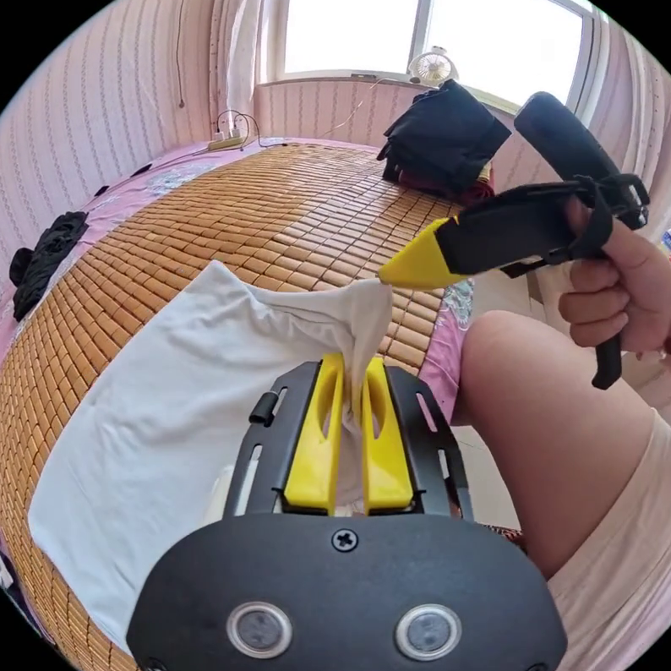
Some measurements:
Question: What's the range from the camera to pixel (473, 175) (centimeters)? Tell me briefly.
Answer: Pixel (473, 175) has a depth from the camera of 37.9 centimeters.

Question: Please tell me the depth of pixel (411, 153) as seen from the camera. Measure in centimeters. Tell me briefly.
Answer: From where the picture was taken, pixel (411, 153) is about 40.3 centimeters away.

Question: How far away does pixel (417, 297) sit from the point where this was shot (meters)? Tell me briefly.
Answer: The range from the camera to pixel (417, 297) is 0.269 meters.

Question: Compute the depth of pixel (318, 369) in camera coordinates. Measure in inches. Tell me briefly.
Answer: Pixel (318, 369) lies at roughly 4.3 inches from the camera.

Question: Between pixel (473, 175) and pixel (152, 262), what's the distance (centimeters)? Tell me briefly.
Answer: The direct distance between pixel (473, 175) and pixel (152, 262) works out to 61.8 centimeters.

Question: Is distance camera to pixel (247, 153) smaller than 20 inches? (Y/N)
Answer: N

